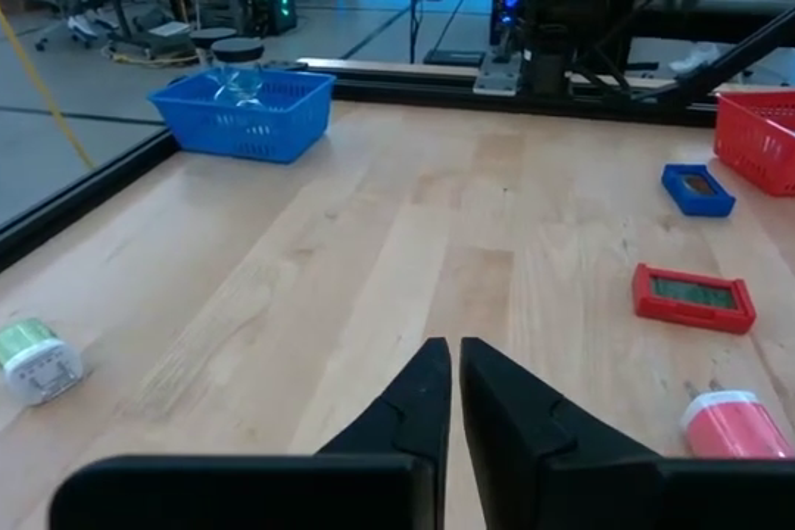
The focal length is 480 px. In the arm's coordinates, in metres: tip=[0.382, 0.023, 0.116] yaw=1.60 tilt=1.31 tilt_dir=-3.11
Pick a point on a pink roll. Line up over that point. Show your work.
Pink roll: pixel (730, 429)
Going straight down, the gripper lands: below the picture
Error right in the picture ≈ 0.126 m
Error up in the picture ≈ 0.046 m
Picture right, in the arm's axes = (cos(yaw), sin(yaw)) = (cos(1.60), sin(1.60)) = (-0.029, 1.000)
Picture up, in the arm's axes = (-sin(yaw), cos(yaw)) = (-1.000, -0.029)
Move = error right × picture right + error up × picture up = 0.126 × (-0.029, 1.000) + 0.046 × (-1.000, -0.029) = (-0.050, 0.125) m
New position = tip + move = (0.382, 0.023) + (-0.050, 0.125) = (0.332, 0.148) m
Length of the move = √((-0.050)² + 0.125²) = 0.135 m
Lined up before the move (within 0.02 m)? 0.135 ≥ 0.02, so no
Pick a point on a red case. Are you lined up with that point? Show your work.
Red case: pixel (688, 314)
Going straight down, the gripper lands: below the picture
Error right in the picture ≈ 0.156 m
Error up in the picture ≈ 0.138 m
Picture right, in the arm's axes = (cos(yaw), sin(yaw)) = (cos(1.60), sin(1.60)) = (-0.029, 1.000)
Picture up, in the arm's axes = (-sin(yaw), cos(yaw)) = (-1.000, -0.029)
Move = error right × picture right + error up × picture up = 0.156 × (-0.029, 1.000) + 0.138 × (-1.000, -0.029) = (-0.143, 0.152) m
New position = tip + move = (0.382, 0.023) + (-0.143, 0.152) = (0.239, 0.175) m
Length of the move = √((-0.143)² + 0.152²) = 0.209 m
Lined up (within 0.02 m)? 0.209 ≥ 0.02, so no
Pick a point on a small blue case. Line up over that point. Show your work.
Small blue case: pixel (701, 198)
Going straight down, the gripper lands: below the picture
Error right in the picture ≈ 0.221 m
Error up in the picture ≈ 0.261 m
Picture right, in the arm's axes = (cos(yaw), sin(yaw)) = (cos(1.60), sin(1.60)) = (-0.029, 1.000)
Picture up, in the arm's axes = (-sin(yaw), cos(yaw)) = (-1.000, -0.029)
Move = error right × picture right + error up × picture up = 0.221 × (-0.029, 1.000) + 0.261 × (-1.000, -0.029) = (-0.267, 0.213) m
New position = tip + move = (0.382, 0.023) + (-0.267, 0.213) = (0.115, 0.236) m
Length of the move = √((-0.267)² + 0.213²) = 0.342 m
Lined up before the move (within 0.02 m)? 0.342 ≥ 0.02, so no
